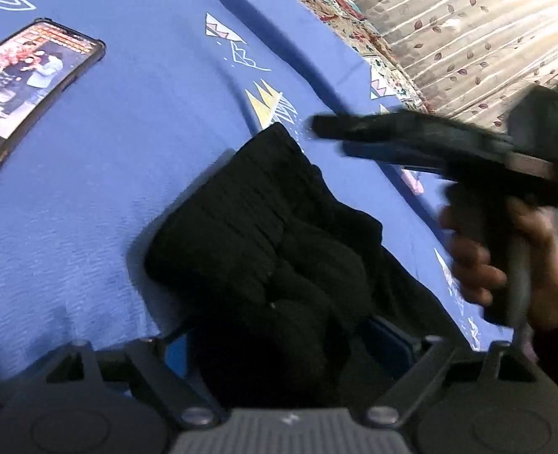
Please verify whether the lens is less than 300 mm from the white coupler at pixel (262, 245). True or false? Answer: I don't see the white coupler anywhere in the frame.
